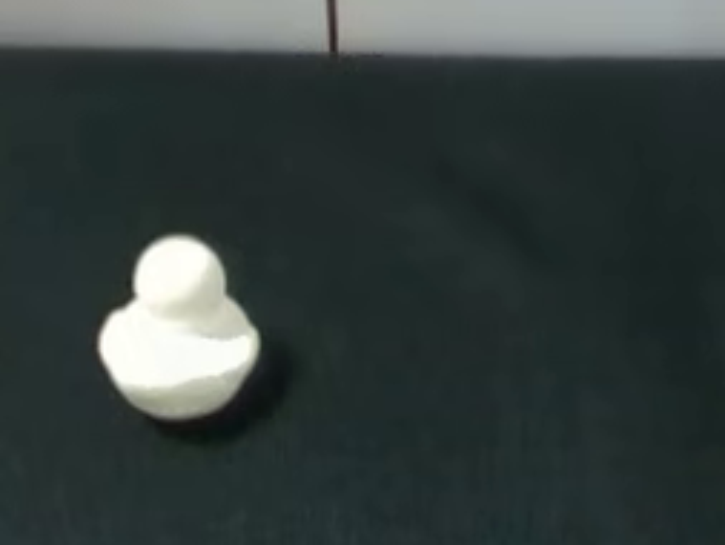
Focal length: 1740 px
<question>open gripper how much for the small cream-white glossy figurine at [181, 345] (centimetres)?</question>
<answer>4.2cm</answer>
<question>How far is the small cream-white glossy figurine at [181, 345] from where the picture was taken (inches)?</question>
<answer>20.1in</answer>
